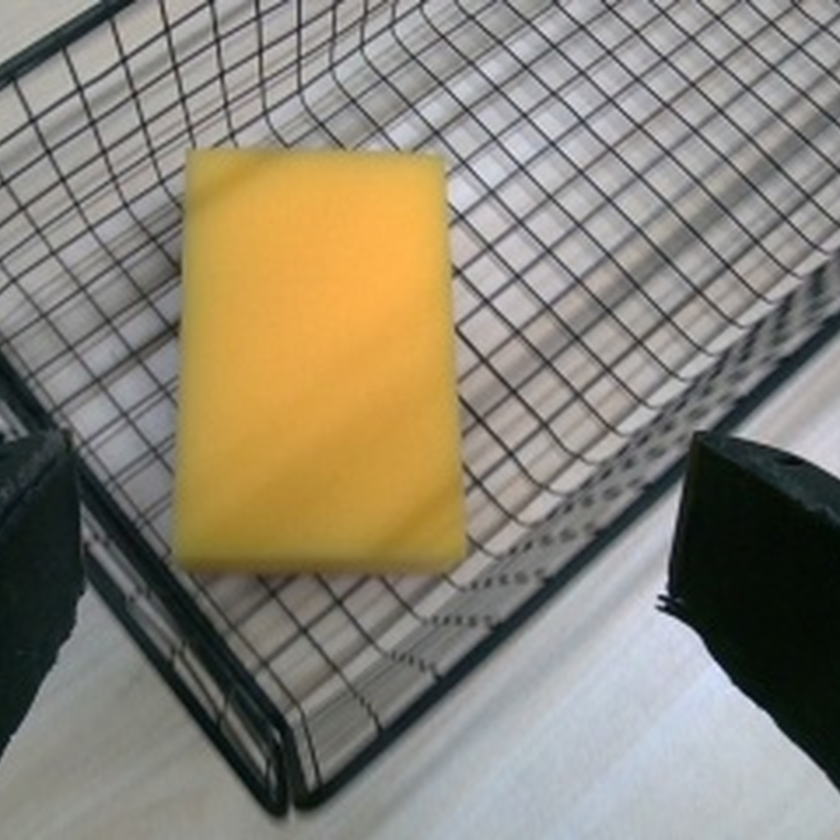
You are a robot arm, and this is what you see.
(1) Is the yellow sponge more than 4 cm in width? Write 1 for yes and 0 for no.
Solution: 1
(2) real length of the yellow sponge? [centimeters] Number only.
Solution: 10.6
